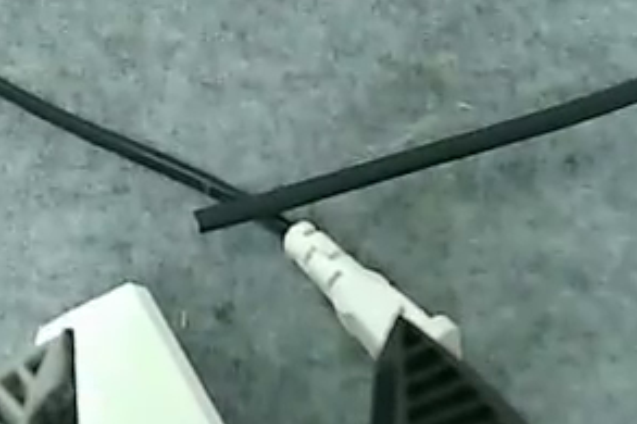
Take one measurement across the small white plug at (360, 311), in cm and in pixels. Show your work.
Physical span ≈ 1.2 cm
Opposite edges: (348, 330), (383, 278)
Span in the image = √((383 − 348)² + (330 − 278)²) = 63 px
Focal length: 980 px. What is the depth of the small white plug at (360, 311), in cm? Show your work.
Distance from the camera = focal length × physical span ÷ span in the image = 980 × 1.2 ÷ 63 = 18.7 cm
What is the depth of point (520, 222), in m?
0.201
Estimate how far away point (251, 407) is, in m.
0.186
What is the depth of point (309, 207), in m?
0.203
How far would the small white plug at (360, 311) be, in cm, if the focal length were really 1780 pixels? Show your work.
Distance from the camera = focal length × physical span ÷ span in the image = 1780 × 1.2 ÷ 63 = 33.9 cm
